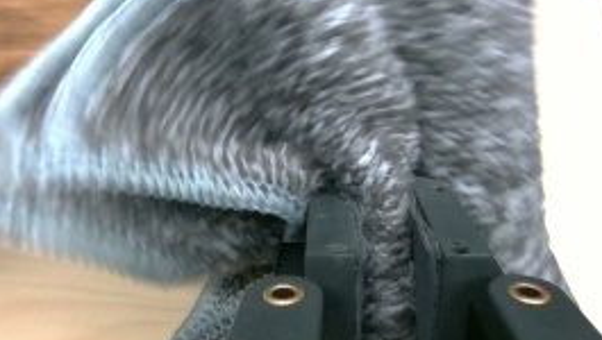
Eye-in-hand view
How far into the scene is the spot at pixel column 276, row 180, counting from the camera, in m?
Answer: Somewhere near 0.098 meters.
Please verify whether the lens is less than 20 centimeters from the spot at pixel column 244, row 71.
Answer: Yep
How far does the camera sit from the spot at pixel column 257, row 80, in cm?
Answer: Maybe 9.7 centimeters.
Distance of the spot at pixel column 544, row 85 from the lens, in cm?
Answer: It's about 30.8 centimeters away.
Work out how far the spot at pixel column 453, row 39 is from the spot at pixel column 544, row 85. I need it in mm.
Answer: Estimated: 248 millimeters.
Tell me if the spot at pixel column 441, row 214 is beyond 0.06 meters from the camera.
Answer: Yep
